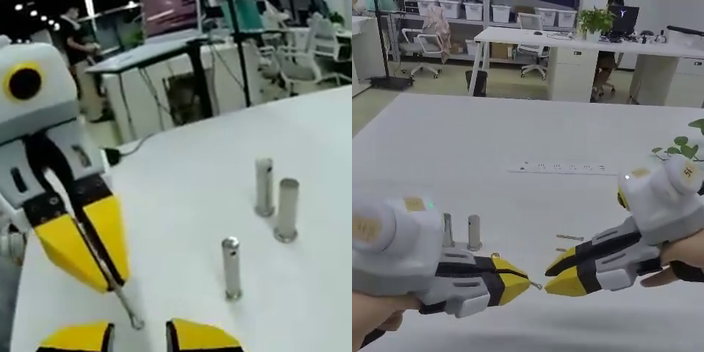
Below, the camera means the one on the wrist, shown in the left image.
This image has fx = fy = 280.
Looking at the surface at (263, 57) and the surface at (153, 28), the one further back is the surface at (263, 57).
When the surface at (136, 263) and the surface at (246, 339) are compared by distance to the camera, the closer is the surface at (246, 339).
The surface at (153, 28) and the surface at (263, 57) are 81 in apart.
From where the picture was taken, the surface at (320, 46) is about 119 in away.
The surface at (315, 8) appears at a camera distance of 176 in.
